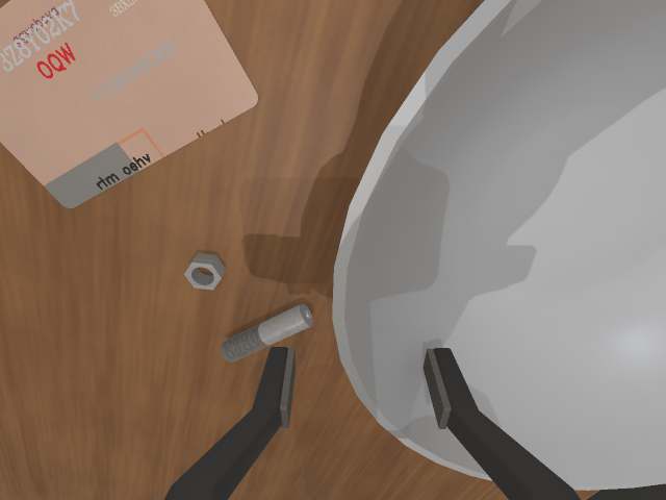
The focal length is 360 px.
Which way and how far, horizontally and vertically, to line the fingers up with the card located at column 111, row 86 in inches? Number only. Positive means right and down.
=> (-3.1, -3.3)
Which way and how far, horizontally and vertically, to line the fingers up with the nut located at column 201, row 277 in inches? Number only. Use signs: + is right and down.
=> (-2.5, -0.5)
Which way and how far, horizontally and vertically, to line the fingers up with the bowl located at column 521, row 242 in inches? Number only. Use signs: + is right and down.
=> (2.4, -1.2)
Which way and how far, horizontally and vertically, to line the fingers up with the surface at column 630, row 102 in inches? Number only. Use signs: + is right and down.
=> (3.2, -3.2)
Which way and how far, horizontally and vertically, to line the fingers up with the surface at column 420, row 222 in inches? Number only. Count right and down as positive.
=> (0.8, -1.8)
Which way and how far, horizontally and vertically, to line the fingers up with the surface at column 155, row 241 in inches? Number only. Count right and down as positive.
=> (-3.1, -1.1)
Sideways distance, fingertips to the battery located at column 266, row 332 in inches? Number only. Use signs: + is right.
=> -1.5
